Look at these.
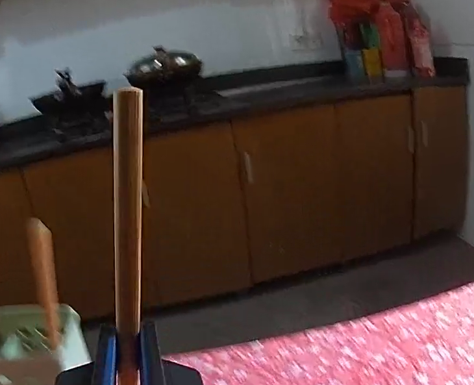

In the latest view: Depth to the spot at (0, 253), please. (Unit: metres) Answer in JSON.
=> {"estimate_m": 1.28}
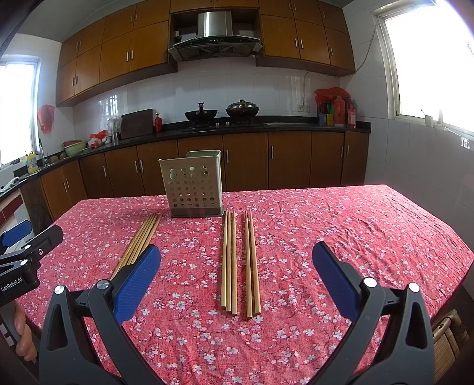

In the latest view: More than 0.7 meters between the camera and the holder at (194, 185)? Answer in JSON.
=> {"estimate": false}
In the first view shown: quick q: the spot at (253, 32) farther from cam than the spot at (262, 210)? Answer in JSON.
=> {"estimate": true}
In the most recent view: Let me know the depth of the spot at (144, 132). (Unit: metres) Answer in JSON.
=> {"estimate_m": 1.78}
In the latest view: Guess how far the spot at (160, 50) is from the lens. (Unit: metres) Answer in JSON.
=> {"estimate_m": 1.22}
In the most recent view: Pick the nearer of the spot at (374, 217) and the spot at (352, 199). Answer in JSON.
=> {"estimate": "spot at (374, 217)"}
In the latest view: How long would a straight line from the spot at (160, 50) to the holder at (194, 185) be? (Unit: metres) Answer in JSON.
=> {"estimate_m": 1.68}
